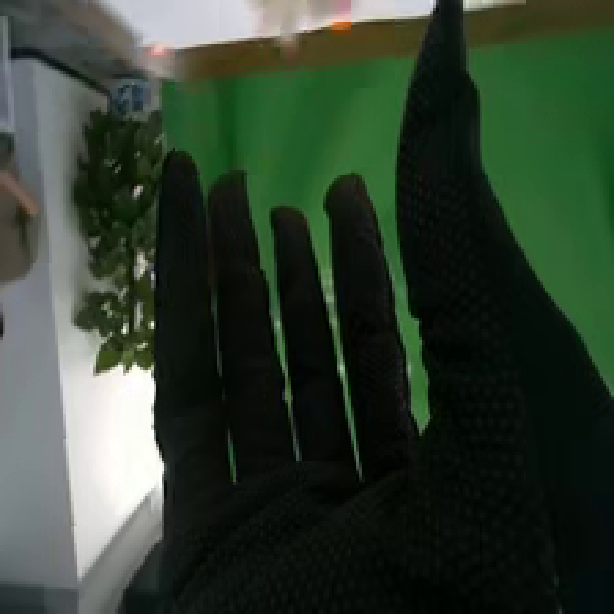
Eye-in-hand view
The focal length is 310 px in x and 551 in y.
**Question:** Which of these is closer to the viewer: the point at x=516, y=220 or the point at x=138, y=226?
**Answer:** The point at x=516, y=220 is closest.

**Question:** Measure the point at x=58, y=286 to the point at x=86, y=555, straight line.
**Answer:** Around 1.24 metres.

**Question:** The point at x=316, y=206 vs the point at x=31, y=585: is the first one nearer the camera?
**Answer:** Yes

**Question:** Going by depth from the camera, is the point at x=58, y=286 the nearer one relative to the point at x=113, y=286?
**Answer:** Yes

**Question:** What is the distance between the camera and the point at x=86, y=555?
**Answer:** Estimated at 2.48 metres.

